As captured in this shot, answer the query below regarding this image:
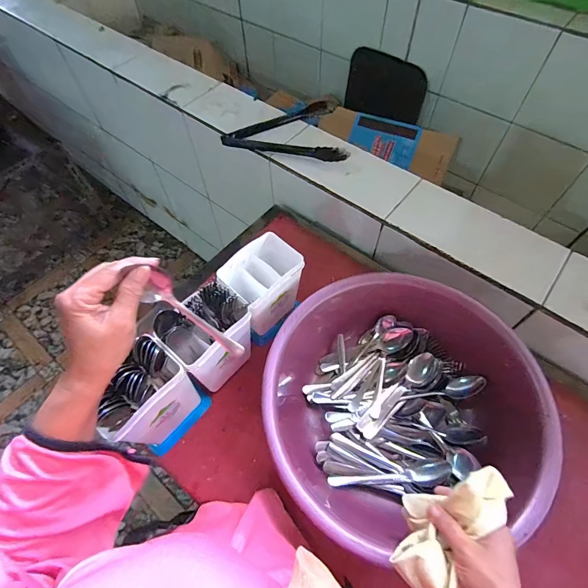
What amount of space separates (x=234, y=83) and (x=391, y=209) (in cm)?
175.8

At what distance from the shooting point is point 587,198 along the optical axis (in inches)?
51.55

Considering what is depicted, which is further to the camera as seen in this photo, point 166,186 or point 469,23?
point 166,186

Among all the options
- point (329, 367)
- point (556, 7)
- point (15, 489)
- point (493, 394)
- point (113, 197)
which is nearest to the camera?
point (15, 489)

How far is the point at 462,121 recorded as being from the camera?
143.1 cm

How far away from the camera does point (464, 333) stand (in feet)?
1.884

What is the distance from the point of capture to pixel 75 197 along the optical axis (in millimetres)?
1785

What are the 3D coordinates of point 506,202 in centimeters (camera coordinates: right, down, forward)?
(93.3, -40.0, 152.3)

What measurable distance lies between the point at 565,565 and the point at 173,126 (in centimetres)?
181.7

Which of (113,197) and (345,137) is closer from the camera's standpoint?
(345,137)

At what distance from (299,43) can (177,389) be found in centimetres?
189.0

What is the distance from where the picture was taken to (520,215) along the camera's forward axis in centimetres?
150.9

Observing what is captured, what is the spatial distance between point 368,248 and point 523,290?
0.303 m

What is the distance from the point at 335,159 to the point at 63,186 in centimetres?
165.8

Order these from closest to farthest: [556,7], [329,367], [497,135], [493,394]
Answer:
[493,394] < [329,367] < [556,7] < [497,135]

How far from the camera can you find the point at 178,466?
0.555 m

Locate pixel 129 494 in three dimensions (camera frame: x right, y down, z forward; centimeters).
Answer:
(-17.8, 21.7, 37.6)

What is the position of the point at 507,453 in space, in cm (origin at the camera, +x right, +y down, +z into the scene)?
(29.5, 22.0, 48.0)

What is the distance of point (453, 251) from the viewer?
643mm

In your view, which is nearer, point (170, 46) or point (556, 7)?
point (556, 7)

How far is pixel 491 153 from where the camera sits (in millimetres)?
1457

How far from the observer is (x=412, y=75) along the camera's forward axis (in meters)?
1.429

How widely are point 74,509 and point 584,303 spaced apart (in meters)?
0.756
